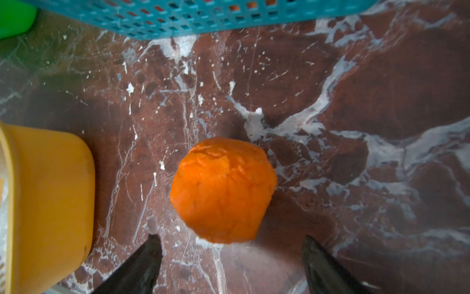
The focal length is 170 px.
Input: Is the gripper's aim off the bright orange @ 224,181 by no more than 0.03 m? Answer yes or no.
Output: No.
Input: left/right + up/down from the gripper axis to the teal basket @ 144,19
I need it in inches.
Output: 2.3 in left, 4.3 in up.
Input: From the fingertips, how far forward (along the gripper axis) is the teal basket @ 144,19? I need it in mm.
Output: Approx. 73 mm.
